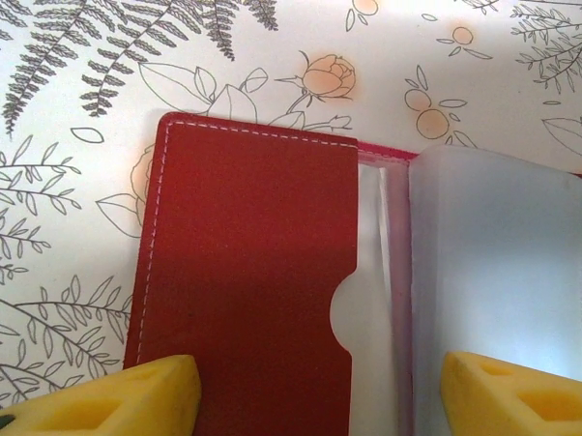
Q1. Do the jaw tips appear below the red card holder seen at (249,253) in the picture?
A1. yes

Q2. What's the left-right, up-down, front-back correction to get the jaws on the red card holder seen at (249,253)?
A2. 1.9 cm to the left, 2.3 cm up, 1.9 cm forward

